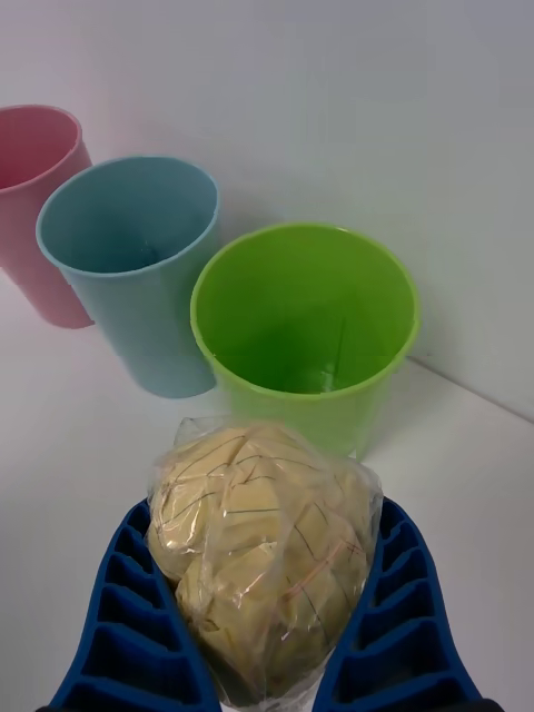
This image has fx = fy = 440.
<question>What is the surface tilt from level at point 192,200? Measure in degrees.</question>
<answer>82°</answer>
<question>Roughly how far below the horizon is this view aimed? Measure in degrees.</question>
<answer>56°</answer>
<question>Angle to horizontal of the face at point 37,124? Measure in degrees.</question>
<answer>81°</answer>
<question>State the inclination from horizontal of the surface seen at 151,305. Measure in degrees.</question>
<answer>87°</answer>
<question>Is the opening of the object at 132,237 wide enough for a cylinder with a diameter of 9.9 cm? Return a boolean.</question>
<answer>true</answer>
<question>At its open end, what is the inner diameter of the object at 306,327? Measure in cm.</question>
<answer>16.5 cm</answer>
